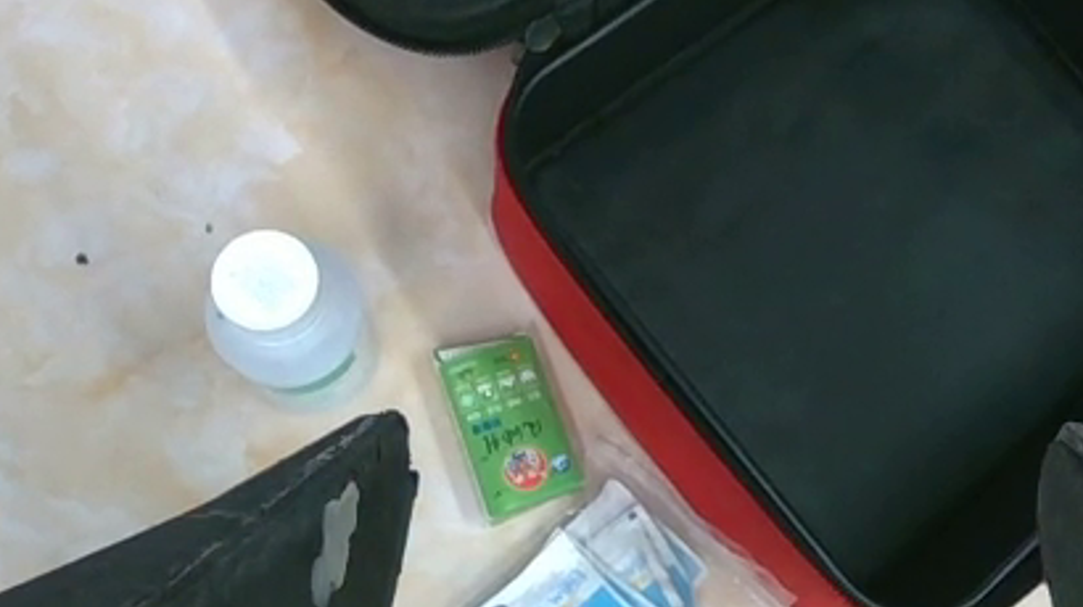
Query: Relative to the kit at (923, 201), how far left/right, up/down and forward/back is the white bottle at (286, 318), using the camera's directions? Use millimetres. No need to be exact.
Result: left 201mm / down 45mm / back 148mm
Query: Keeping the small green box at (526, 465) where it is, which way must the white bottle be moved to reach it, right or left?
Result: right
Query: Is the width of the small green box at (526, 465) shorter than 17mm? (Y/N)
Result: N
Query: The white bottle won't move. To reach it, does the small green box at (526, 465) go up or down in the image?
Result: up
